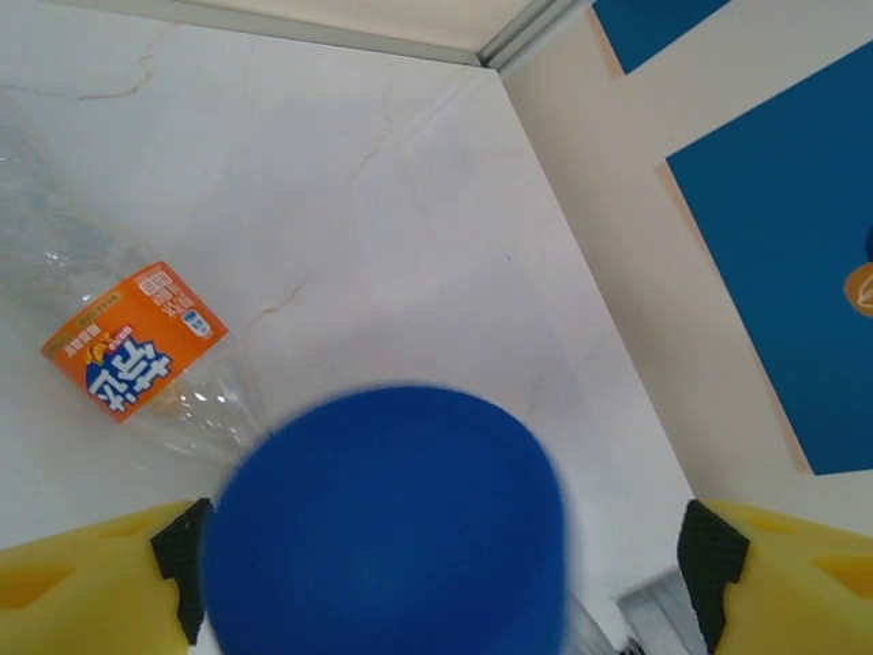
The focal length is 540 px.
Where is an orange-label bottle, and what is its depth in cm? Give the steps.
Position in the image: (134, 340)
Edge pixels: (79, 386), (190, 289)
Apparent span = √((190 − 79)² + (386 − 289)²) = 147 px
Physical span ≈ 6.7 cm
Depth = focal length × physical span ÷ apparent span = 540 × 6.7 ÷ 147 = 24.6 cm
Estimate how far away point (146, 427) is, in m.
0.292
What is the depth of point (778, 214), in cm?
58.2
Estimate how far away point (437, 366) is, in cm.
45.4
